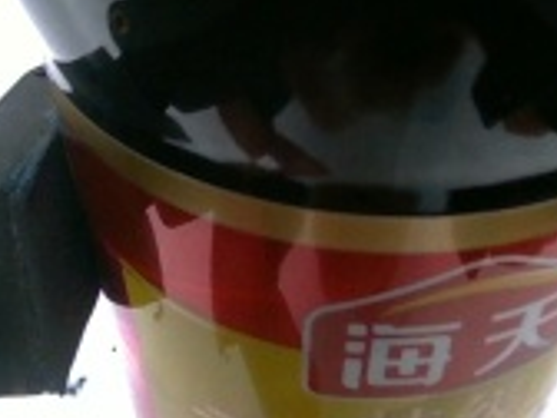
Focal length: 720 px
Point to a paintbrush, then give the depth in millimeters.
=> Not in the image
What's the as-the-crow-flies distance from the red-and-gold labelled bottle at (363,316) to pixel (319,326)? Roughly is fine.
=> 5 mm
